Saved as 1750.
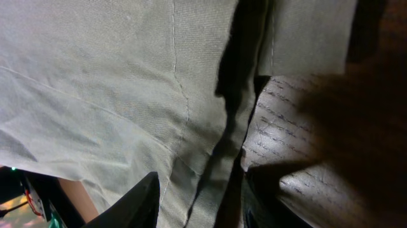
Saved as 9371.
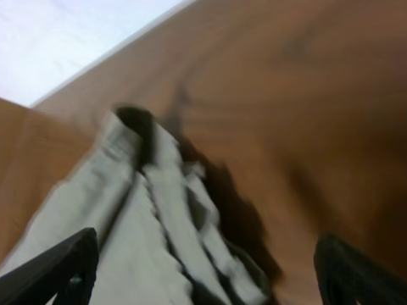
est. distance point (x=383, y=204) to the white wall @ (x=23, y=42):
53.5 cm
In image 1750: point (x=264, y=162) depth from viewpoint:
8.6 cm
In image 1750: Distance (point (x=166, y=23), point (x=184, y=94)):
3.0 cm
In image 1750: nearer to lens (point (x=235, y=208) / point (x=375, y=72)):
point (x=375, y=72)
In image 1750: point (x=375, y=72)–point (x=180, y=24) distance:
6.4 cm
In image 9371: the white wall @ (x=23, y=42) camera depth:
44.6 cm
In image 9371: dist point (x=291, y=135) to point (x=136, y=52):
27.3 cm
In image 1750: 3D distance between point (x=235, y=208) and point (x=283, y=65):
7.4 cm
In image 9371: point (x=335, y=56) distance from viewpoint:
14.5 cm
